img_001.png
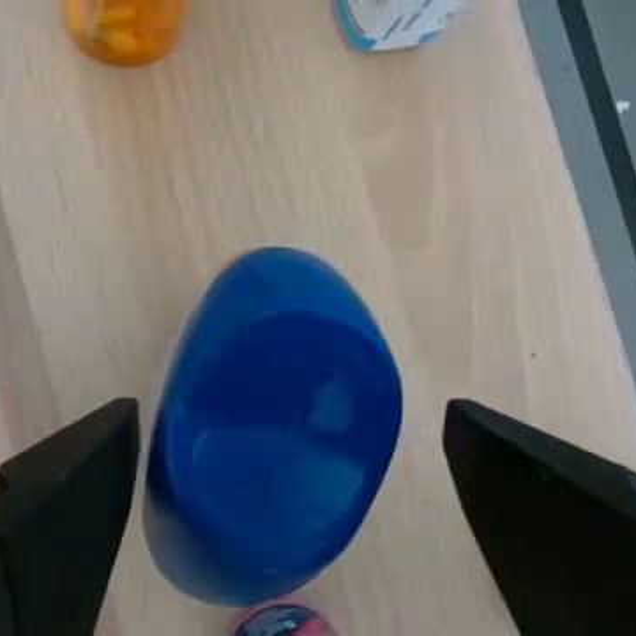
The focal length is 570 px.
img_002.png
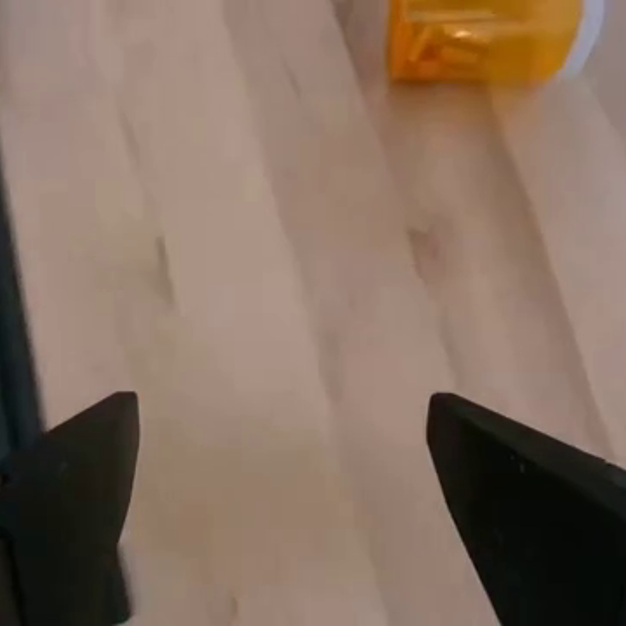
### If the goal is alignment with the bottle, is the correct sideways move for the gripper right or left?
right

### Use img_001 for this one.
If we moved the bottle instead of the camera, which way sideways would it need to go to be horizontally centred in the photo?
right

